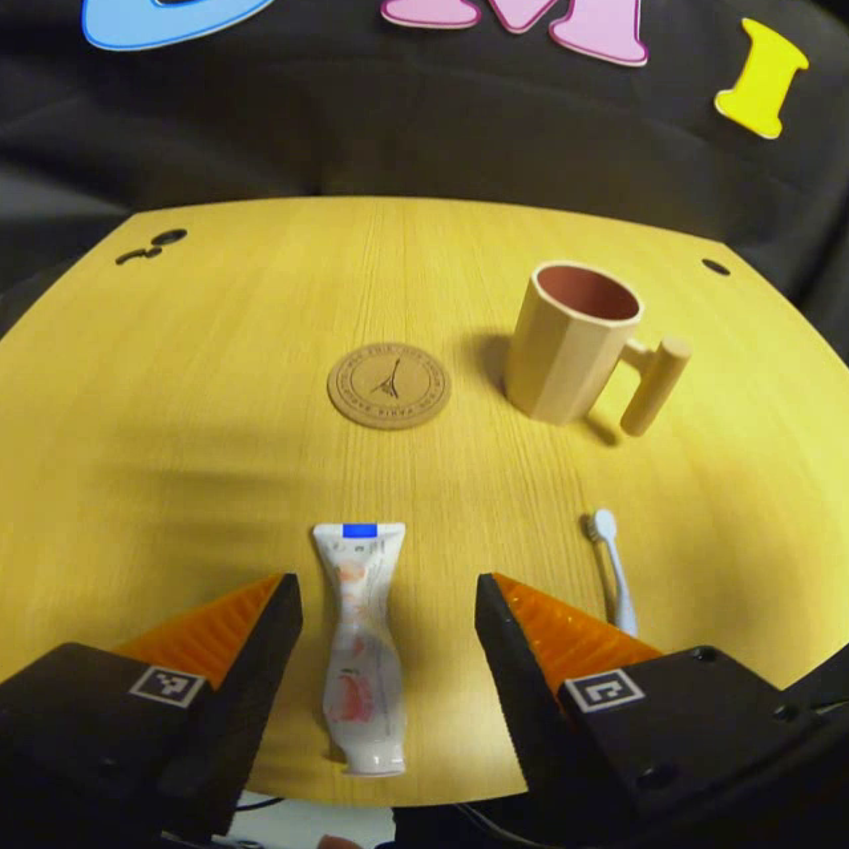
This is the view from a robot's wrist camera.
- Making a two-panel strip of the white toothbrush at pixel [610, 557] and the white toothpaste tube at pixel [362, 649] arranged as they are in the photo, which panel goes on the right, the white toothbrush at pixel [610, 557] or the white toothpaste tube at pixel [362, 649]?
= the white toothbrush
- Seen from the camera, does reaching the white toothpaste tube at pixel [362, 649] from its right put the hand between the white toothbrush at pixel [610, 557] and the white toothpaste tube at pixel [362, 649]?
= yes
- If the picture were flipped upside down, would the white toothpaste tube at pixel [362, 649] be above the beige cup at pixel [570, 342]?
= yes
